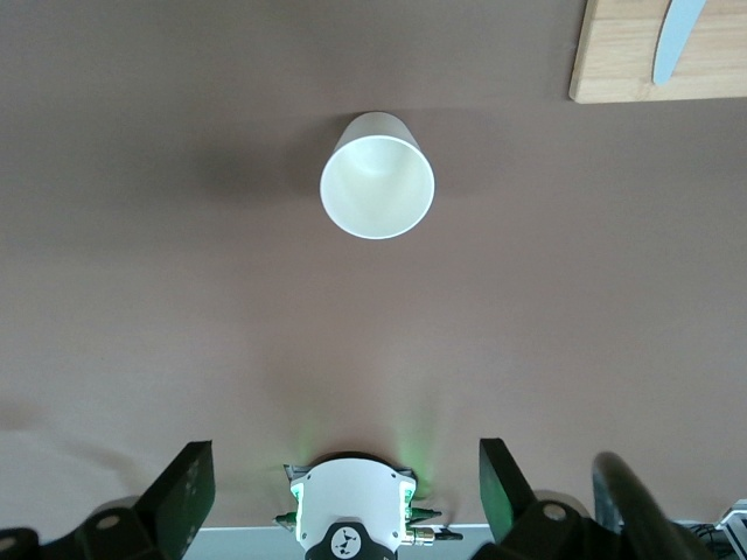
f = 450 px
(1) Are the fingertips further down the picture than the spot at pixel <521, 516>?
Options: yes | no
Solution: no
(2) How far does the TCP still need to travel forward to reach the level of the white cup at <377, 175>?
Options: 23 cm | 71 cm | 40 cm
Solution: 23 cm
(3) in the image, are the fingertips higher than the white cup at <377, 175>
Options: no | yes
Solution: no
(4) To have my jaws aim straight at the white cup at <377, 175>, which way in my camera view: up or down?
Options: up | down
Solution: up
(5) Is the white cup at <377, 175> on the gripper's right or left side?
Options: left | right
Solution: right
